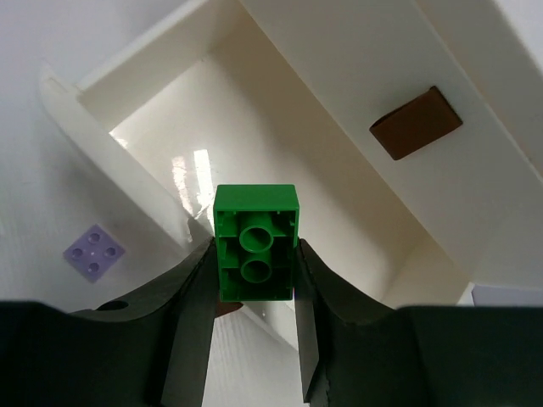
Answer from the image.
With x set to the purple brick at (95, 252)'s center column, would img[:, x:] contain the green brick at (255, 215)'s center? Yes
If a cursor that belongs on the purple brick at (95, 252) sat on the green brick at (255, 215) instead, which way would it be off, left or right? Right
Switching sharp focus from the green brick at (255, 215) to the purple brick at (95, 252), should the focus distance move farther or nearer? Farther
